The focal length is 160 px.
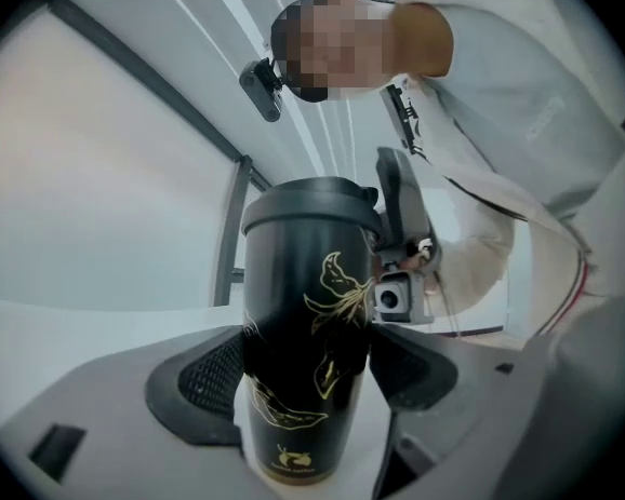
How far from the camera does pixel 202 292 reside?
90.1 centimetres

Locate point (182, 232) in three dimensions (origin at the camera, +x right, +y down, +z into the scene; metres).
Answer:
(-0.734, -0.094, 0.766)

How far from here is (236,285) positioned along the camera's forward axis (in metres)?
1.194

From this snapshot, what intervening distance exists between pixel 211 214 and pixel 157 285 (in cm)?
56.1

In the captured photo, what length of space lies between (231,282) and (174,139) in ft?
3.333

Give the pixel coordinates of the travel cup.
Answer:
(304, 345)

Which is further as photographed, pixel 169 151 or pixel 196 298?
pixel 196 298

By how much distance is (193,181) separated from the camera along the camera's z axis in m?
0.810

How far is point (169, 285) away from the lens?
2.242 ft

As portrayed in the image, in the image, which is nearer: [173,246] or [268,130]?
[173,246]

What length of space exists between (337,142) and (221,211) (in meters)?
1.104

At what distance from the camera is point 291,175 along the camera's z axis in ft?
4.997

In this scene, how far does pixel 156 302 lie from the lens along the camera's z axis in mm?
603

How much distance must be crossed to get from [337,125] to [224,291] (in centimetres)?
148.3

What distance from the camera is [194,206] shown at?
836 mm

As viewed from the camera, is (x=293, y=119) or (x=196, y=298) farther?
(x=293, y=119)

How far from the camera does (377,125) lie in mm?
1000

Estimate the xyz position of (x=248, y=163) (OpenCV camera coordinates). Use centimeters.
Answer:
(-53.6, -72.8, 120.9)
